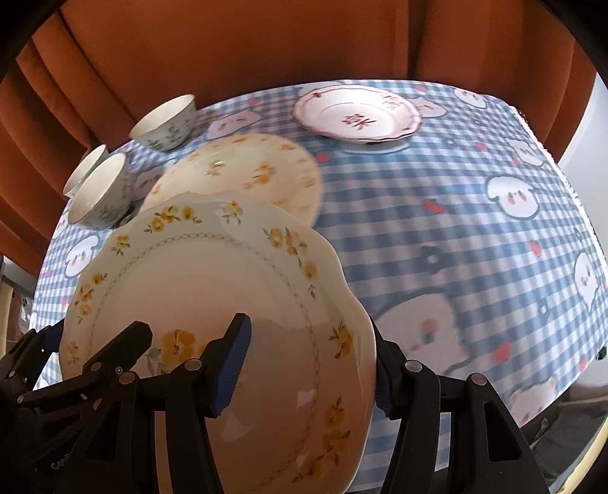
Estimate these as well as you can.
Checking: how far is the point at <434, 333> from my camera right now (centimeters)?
Approx. 16.4 centimetres
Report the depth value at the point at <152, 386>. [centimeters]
Approx. 6.1 centimetres
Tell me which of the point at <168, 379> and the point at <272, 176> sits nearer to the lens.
The point at <168, 379>
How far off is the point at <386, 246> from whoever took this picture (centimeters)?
Approx. 20.3 centimetres
